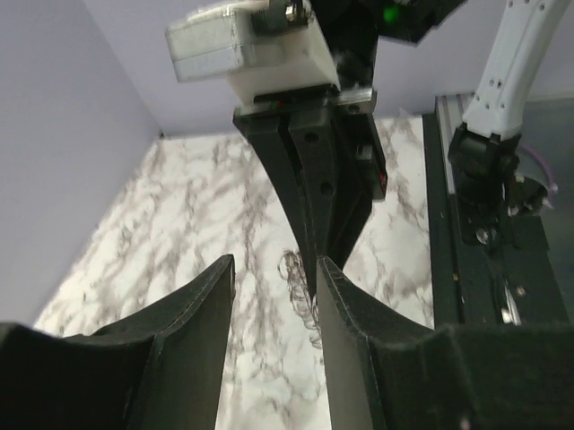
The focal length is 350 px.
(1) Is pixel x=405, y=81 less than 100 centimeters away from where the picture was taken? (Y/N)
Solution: Y
